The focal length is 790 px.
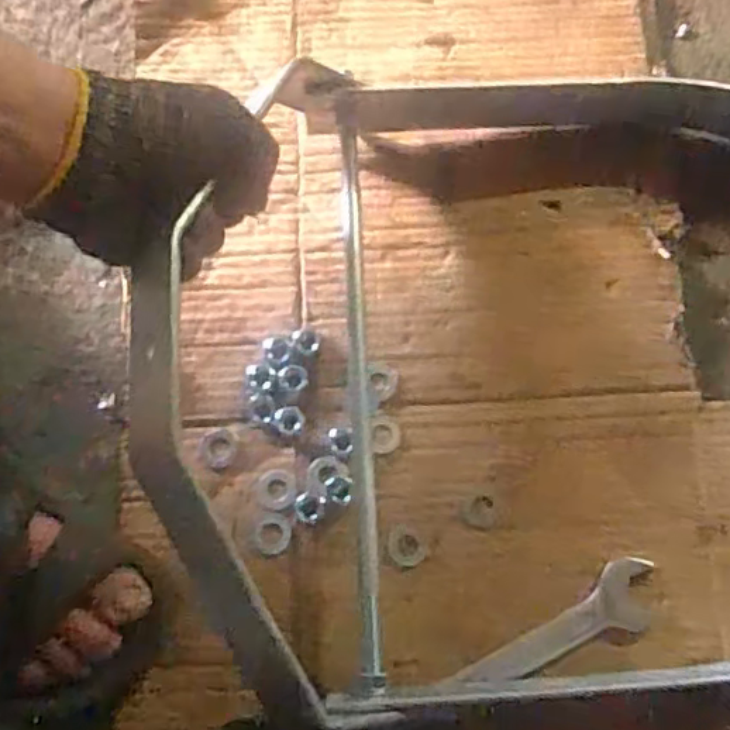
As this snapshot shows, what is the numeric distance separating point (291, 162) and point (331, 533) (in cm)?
26.1

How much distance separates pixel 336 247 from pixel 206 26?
20.4 cm

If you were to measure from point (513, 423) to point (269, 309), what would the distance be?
179mm

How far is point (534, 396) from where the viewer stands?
0.511 meters

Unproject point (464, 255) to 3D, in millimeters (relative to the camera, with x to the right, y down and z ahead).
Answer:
(69, -74, 537)

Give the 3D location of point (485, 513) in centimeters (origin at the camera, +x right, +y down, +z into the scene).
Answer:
(7.7, 9.4, 49.4)

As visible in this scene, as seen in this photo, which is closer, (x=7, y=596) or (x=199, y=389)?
(x=7, y=596)

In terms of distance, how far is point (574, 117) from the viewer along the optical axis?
0.534 m

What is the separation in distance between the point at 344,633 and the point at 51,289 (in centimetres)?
31.0

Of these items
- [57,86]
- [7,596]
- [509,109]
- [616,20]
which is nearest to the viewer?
[57,86]

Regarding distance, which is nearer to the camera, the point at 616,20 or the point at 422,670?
the point at 422,670

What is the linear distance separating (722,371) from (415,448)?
0.214 metres

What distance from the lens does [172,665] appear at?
48.6 centimetres

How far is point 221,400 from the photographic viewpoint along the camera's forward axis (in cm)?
52.3

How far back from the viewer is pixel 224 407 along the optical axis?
1.709 feet

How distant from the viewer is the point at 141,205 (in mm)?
410

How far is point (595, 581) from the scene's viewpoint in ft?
1.576

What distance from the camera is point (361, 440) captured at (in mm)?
507

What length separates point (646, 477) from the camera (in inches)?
19.54

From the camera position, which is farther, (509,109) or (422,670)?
(509,109)

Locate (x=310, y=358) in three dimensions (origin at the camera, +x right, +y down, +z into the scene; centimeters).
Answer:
(-3.5, -0.4, 52.0)

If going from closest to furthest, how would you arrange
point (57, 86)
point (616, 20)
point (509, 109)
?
point (57, 86) → point (509, 109) → point (616, 20)

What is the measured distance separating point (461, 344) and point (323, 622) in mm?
197
